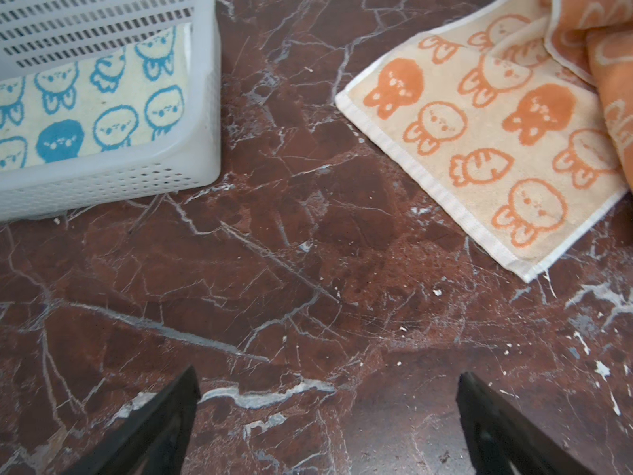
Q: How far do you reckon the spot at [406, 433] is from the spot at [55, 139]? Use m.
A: 0.416 meters.
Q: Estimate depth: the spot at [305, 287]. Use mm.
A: 245 millimeters.
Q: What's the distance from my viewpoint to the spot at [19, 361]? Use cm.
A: 26.5 centimeters.
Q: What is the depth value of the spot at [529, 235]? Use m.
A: 0.228 meters.
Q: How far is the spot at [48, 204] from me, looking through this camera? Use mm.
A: 262 millimeters.
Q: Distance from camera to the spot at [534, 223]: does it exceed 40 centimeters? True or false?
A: False.
